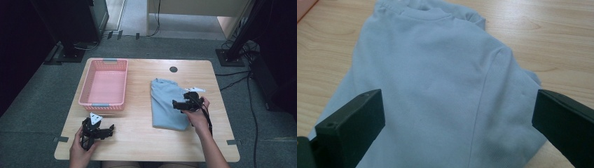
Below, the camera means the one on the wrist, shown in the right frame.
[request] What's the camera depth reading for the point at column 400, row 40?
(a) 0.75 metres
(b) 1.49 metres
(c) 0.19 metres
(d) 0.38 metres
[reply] (c)
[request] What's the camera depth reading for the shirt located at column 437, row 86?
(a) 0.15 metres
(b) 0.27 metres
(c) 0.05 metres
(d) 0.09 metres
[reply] (a)
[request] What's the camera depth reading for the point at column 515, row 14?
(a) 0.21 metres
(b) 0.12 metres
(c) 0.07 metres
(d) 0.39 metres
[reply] (a)
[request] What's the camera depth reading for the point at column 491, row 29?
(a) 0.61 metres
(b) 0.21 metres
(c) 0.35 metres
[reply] (b)
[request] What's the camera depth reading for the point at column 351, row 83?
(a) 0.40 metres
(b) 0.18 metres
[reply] (b)
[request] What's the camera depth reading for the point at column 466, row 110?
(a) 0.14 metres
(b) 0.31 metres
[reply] (a)
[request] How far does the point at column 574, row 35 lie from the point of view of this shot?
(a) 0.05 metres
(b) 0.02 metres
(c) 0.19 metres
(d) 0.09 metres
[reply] (c)
